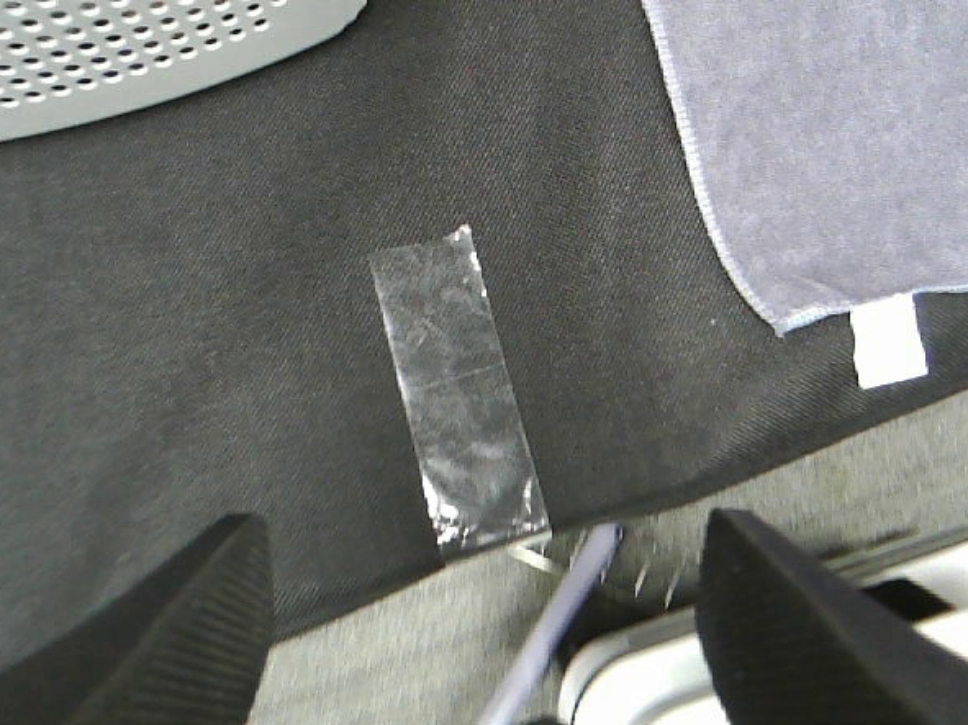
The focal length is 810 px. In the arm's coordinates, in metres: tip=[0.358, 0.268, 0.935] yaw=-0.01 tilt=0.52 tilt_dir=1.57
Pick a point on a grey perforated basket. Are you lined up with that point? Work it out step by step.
Grey perforated basket: at (48, 64)
Where the gripper would land: (475, 515)
Offset right in the picture ≈ -0.160 m
Offset up in the picture ≈ 0.163 m
Picture right, in the arm's axes = (cos(yaw), sin(yaw)) = (cos(-0.01), sin(-0.01)) = (1.000, -0.010)
Picture up, in the arm's axes = (-sin(yaw), cos(yaw)) = (0.010, 1.000)
Move = offset right × picture right + offset up × picture up = -0.160 × (1.000, -0.010) + 0.163 × (0.010, 1.000) = (-0.158, 0.165) m
Goal = tip + move = (0.358, 0.268) + (-0.158, 0.165) = (0.200, 0.433) m
Length of the move = √((-0.158)² + 0.165²) = 0.228 m
Lined up (within 0.02 m)? 0.228 ≥ 0.02, so no
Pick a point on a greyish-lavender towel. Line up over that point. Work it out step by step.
Greyish-lavender towel: at (844, 126)
Where the gripper would land: (475, 515)
Offset right in the picture ≈ 0.155 m
Offset up in the picture ≈ 0.167 m
Picture right, in the arm's axes = (cos(yaw), sin(yaw)) = (cos(-0.01), sin(-0.01)) = (1.000, -0.010)
Picture up, in the arm's axes = (-sin(yaw), cos(yaw)) = (0.010, 1.000)
Move = offset right × picture right + offset up × picture up = 0.155 × (1.000, -0.010) + 0.167 × (0.010, 1.000) = (0.157, 0.165) m
Goal = tip + move = (0.358, 0.268) + (0.157, 0.165) = (0.515, 0.433) m
Length of the move = √(0.157² + 0.165²) = 0.228 m
Already lined up (within 0.02 m)? 0.228 ≥ 0.02, so no
